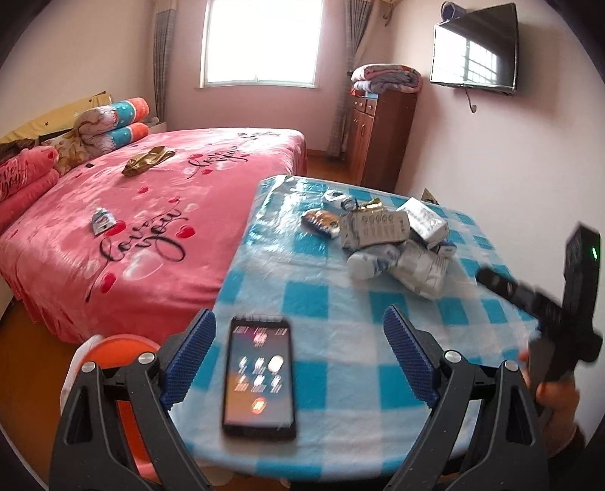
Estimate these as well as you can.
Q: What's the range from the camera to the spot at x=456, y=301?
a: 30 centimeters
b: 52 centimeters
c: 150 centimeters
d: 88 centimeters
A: a
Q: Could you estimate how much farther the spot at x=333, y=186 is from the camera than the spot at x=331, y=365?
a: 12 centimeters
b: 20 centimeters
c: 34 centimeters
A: c
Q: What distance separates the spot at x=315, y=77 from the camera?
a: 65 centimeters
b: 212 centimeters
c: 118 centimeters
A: b
